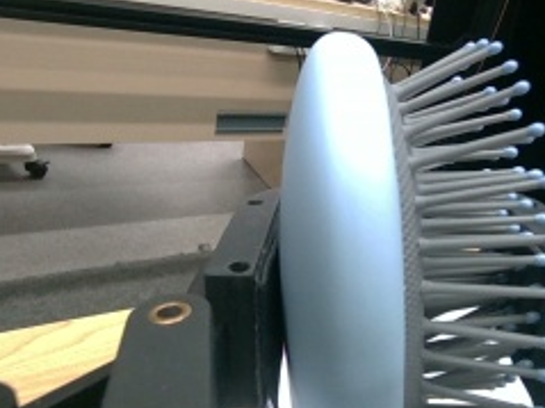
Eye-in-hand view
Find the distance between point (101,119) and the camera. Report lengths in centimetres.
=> 128 centimetres
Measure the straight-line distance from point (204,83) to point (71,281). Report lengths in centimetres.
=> 61 centimetres
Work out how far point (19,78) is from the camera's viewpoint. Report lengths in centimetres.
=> 116 centimetres
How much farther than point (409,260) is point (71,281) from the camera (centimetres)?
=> 125 centimetres
